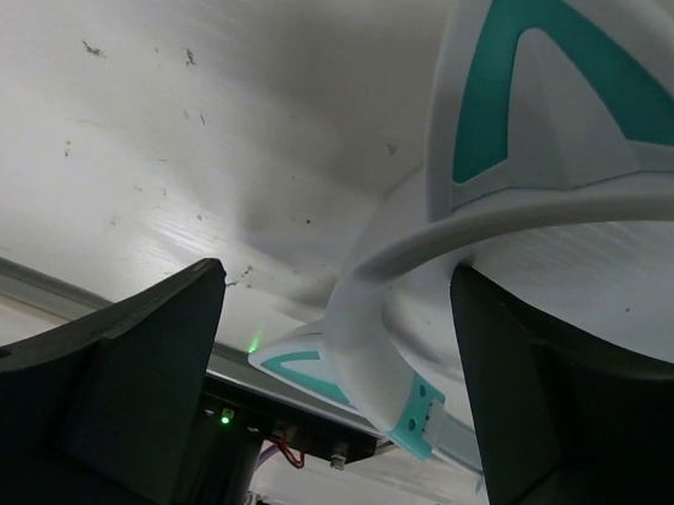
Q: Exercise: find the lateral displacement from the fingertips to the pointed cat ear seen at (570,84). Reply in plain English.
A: Measured left/right from the fingertips, the pointed cat ear seen at (570,84) sits 3.6 cm to the right.
